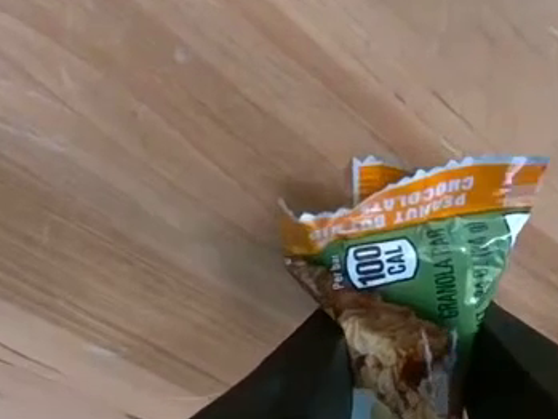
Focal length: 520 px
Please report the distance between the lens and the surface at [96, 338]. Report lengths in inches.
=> 4.8
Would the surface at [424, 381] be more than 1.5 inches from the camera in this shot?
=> Yes
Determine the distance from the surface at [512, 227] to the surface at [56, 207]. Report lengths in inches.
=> 3.2
